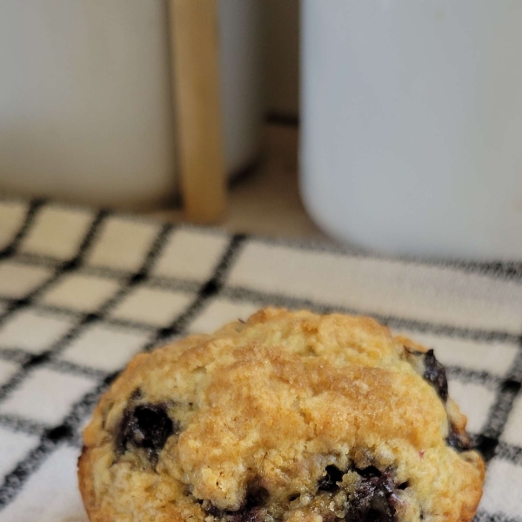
- What is the real-world size of the blueberry muffin seen at (x=280, y=431) at its longest in metres? Roughly is fine. Just the number.
= 0.07
- From where this photo was taken, how far away is the blueberry muffin seen at (x=280, y=431) in metres? Roughly is fine. Just the number.
= 0.20
